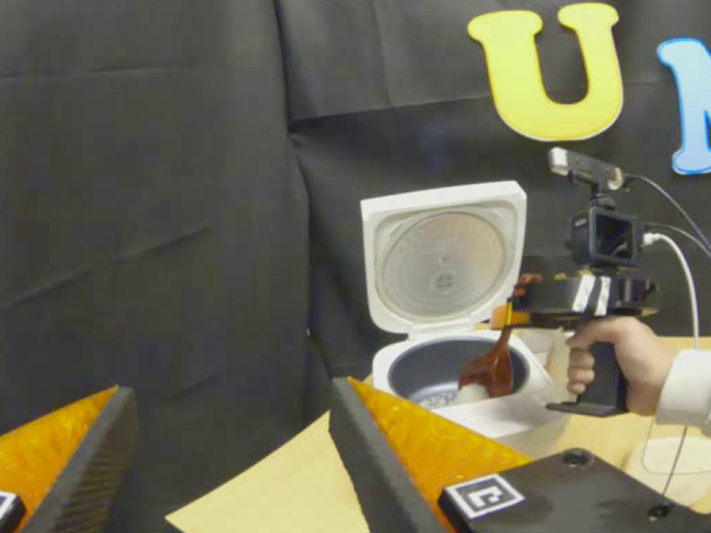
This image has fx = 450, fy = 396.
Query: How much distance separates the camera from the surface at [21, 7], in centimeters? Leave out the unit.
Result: 47.6
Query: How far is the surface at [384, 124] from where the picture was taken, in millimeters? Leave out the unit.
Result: 1063
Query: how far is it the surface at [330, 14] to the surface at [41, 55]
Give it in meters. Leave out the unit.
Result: 0.782
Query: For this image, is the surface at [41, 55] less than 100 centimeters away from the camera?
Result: Yep
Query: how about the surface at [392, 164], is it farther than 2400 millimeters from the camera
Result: Nope
